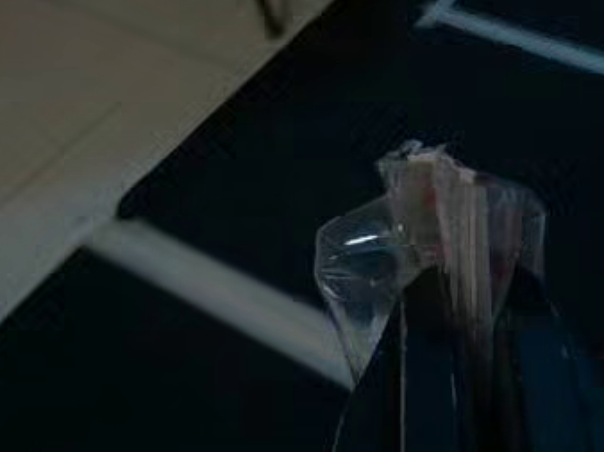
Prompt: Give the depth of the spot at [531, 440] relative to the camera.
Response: Approximately 7.1 cm.

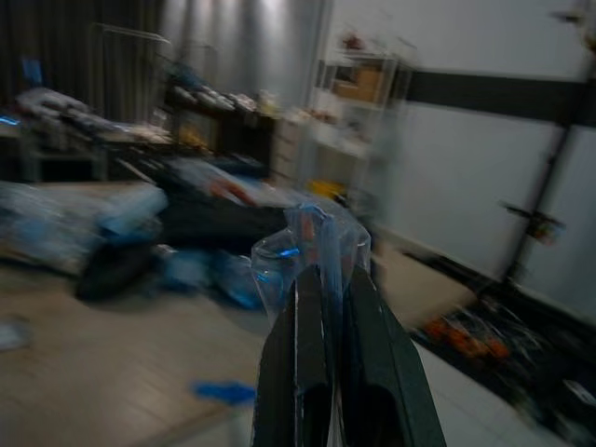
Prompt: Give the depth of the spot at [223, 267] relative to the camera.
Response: Approximately 46.2 cm.

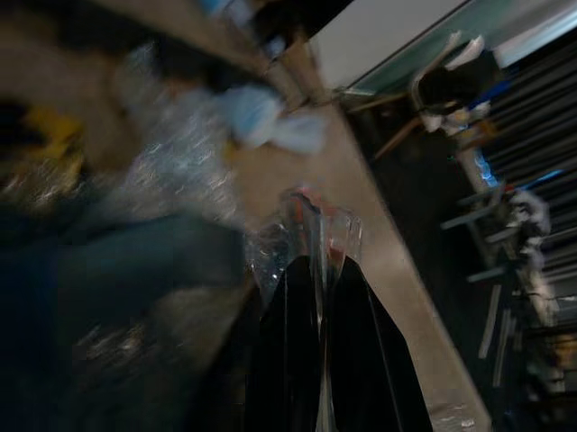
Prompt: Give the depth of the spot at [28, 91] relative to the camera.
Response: Approximately 19.7 cm.

